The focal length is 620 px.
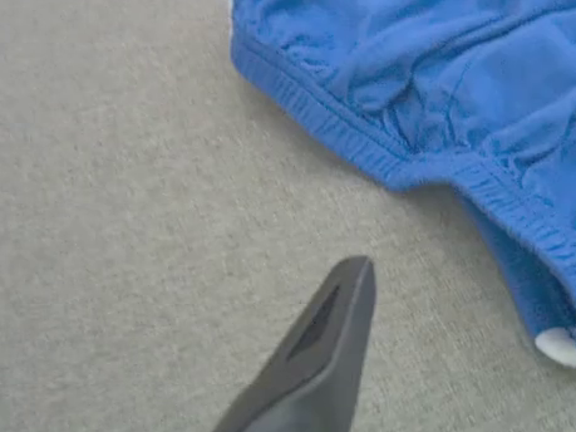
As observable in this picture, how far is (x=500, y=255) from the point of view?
182mm

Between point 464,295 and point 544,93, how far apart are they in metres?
0.078

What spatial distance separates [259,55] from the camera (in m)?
0.240

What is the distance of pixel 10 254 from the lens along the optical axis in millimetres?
238

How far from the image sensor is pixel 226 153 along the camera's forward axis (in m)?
0.249

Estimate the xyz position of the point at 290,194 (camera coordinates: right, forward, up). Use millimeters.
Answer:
(1, 232, 8)

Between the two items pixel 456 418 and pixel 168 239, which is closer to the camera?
pixel 456 418

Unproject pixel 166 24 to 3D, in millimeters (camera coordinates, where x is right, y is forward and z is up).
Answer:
(-54, 314, 90)

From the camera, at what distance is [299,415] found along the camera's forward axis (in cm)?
7.9

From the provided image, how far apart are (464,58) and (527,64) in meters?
0.023

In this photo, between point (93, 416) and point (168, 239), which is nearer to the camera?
point (93, 416)

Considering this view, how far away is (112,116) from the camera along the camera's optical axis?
0.275 metres

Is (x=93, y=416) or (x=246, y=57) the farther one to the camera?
(x=246, y=57)

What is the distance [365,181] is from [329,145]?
0.061 ft

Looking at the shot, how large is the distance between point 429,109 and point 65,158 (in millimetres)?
139

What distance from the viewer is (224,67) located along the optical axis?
285mm

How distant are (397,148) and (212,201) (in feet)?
0.225

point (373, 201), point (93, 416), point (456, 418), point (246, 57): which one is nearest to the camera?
point (456, 418)

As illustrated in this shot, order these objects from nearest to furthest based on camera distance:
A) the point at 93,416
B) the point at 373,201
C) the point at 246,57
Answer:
the point at 93,416 → the point at 373,201 → the point at 246,57

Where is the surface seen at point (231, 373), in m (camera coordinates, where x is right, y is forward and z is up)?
(-0.016, 0.194, -0.047)

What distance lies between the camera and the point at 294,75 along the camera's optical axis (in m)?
0.231

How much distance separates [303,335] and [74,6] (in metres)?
0.296

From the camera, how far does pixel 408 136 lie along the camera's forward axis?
224 millimetres
